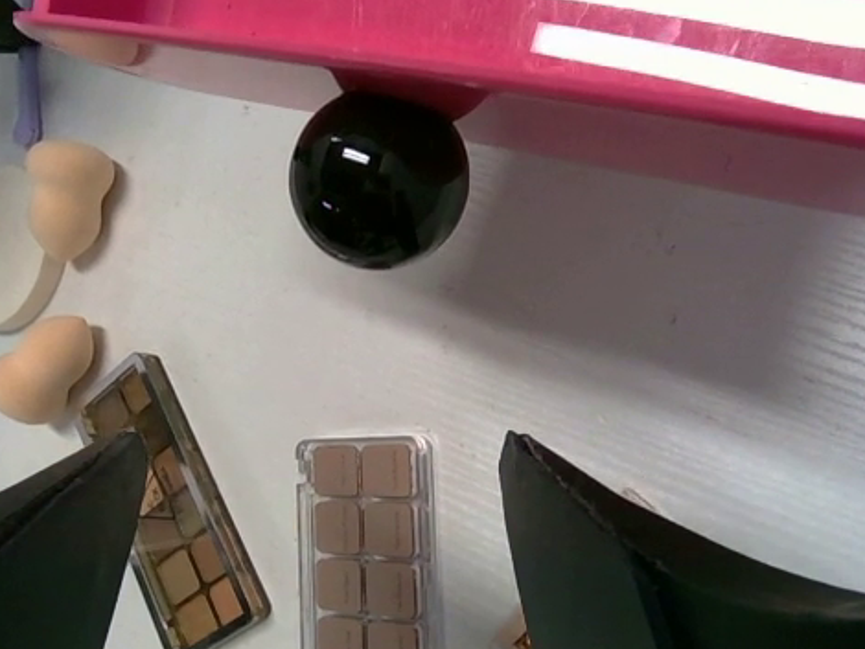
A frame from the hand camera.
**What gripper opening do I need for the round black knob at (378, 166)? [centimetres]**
3.0 cm

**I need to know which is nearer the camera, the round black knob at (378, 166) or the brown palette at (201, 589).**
the round black knob

